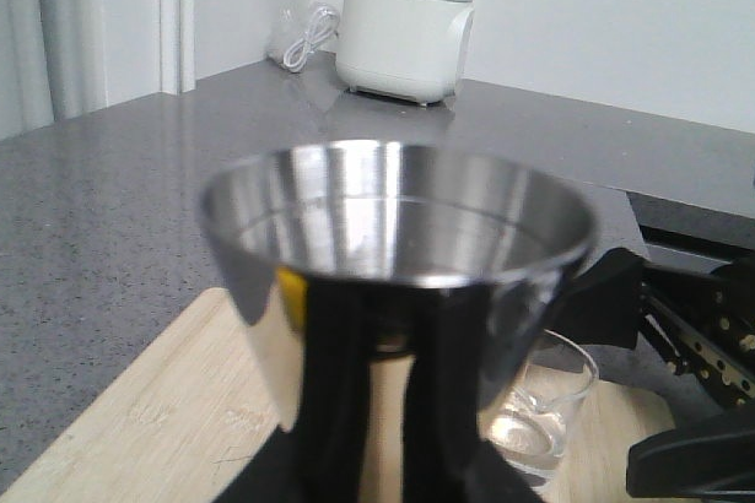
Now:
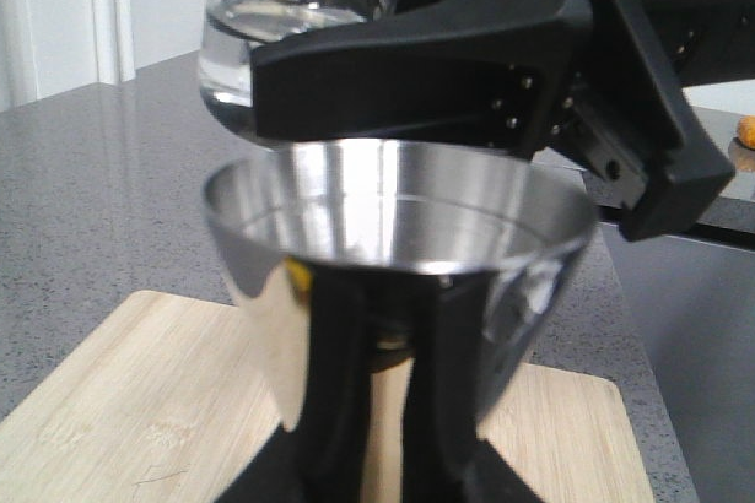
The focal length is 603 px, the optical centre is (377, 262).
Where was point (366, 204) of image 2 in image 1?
moved
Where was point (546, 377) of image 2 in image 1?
[597, 388]
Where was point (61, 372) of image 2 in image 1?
[146, 358]
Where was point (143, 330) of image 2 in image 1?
[216, 324]
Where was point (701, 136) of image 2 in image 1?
moved
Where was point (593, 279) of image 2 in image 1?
hidden
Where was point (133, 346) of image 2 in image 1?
[208, 338]
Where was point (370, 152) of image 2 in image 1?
moved
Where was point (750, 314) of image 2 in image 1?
out of view
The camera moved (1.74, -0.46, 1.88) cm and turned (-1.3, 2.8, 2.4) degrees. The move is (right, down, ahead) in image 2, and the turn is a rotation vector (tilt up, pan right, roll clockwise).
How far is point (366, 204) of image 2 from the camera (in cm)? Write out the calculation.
Match in image 1: it moved, so can't triangulate
Depth ~ 10.9 cm
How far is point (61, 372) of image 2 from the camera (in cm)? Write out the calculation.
Match in image 1: (146, 358)
Lens distortion: small
With the camera's turn undone = (146, 358) rotated by (1.3, -2.8, -2.4) degrees = (116, 356)
Shift in x = 116 - 61 = 55 px
Pixels from centre = 116 - 377 = -261 px
Depth = (focal length * move right - pixels from centre * move ahead) / shift = (603 * 1.74 - (-261) * 1.88) / 55 = (1049.22 - (-490.68)) / 55 = 1539.9 / 55 = 28.0 cm
